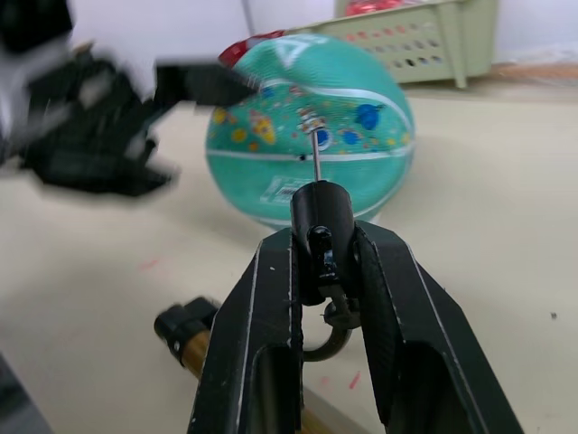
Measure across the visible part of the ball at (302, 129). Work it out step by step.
Actual size ≈ 16.5 cm
Edge pixels: (207, 138), (412, 120)
Size in the image = √((412 - 207)² + (138 - 120)²) = 206 px
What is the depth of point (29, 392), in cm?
26.4
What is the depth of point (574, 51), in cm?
47.1
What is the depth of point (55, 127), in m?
0.174
